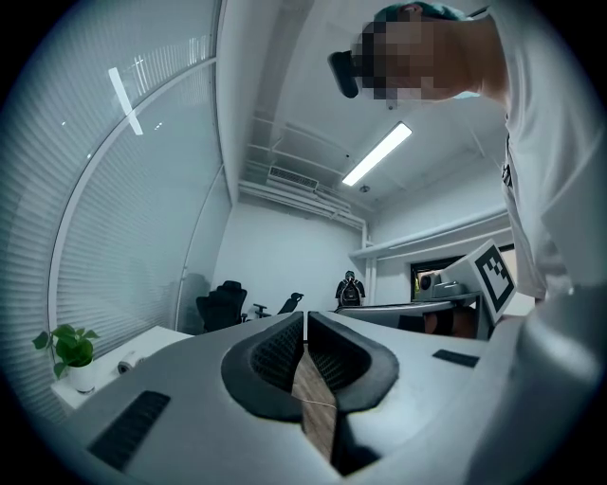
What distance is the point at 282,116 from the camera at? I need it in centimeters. 168.1 cm
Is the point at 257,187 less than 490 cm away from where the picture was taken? Yes
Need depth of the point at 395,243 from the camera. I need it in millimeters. 2148 mm
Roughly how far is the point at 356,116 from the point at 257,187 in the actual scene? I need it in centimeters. 190.5 cm
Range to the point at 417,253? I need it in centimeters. 216.6 cm
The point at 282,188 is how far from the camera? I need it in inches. 95.9 in
